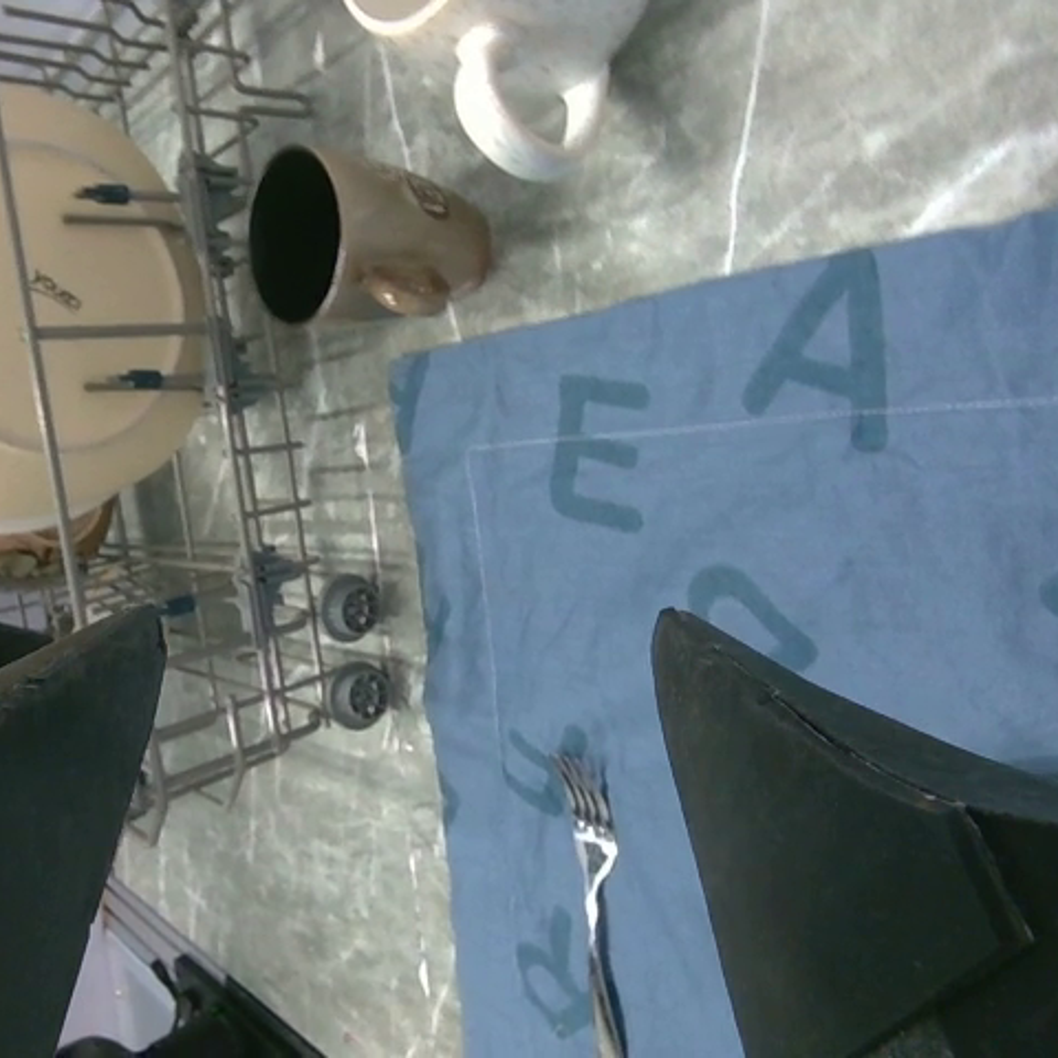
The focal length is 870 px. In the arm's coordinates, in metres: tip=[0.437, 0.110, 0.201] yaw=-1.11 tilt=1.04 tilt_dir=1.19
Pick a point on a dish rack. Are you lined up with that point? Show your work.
Dish rack: pixel (247, 607)
Where the gripper would land if lowered straight down: (861, 518)
Gap right in the image ≈ -0.253 m
Gap up in the image ≈ -0.066 m
Image right, in the arm's axes = (cos(yaw), sin(yaw)) = (cos(-1.11), sin(-1.11)) = (0.445, -0.896)
Image up, in the arm's axes = (-sin(yaw), cos(yaw)) = (0.896, 0.445)
Move = gap right × image right + gap up × image up = -0.253 × (0.445, -0.896) + (-0.066) × (0.896, 0.445) = (-0.172, 0.197) m
Target = tip + move = (0.437, 0.110) + (-0.172, 0.197) = (0.265, 0.307) m
Distance to move = √((-0.172)² + 0.197²) = 0.262 m
Lined up (within 0.02 m)? 0.262 ≥ 0.02, so no
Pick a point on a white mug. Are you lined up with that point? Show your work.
White mug: pixel (532, 45)
Where the gripper would land if lowered straight down: (861, 518)
Gap right in the image ≈ -0.087 m
Gap up in the image ≈ 0.145 m
Image right, in the arm's axes = (cos(yaw), sin(yaw)) = (cos(-1.11), sin(-1.11)) = (0.445, -0.896)
Image up, in the arm's axes = (-sin(yaw), cos(yaw)) = (0.896, 0.445)
Move = gap right × image right + gap up × image up = -0.087 × (0.445, -0.896) + 0.145 × (0.896, 0.445) = (0.091, 0.142) m
Target = tip + move = (0.437, 0.110) + (0.091, 0.142) = (0.528, 0.252) m
Distance to move = √(0.091² + 0.142²) = 0.169 m
Lined up (within 0.02 m)? 0.169 ≥ 0.02, so no
